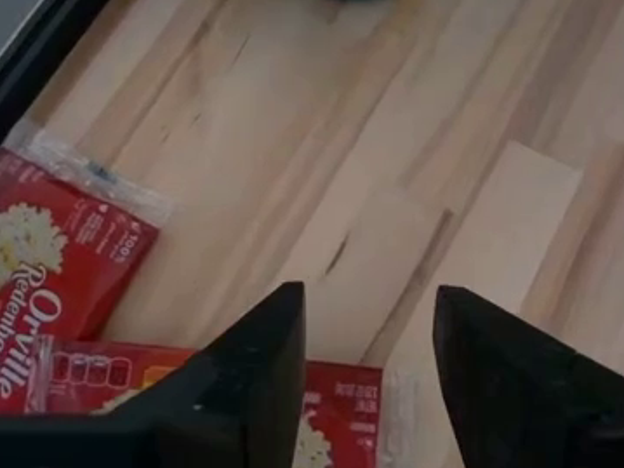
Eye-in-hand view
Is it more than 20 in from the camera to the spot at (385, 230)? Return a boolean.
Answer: false
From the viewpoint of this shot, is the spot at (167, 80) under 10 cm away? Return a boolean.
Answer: false
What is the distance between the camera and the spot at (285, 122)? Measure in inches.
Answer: 12.3 in
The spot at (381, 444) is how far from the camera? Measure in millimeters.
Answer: 260 mm
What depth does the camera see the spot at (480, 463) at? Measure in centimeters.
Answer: 8.3 cm
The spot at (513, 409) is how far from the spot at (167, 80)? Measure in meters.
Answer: 0.298 m
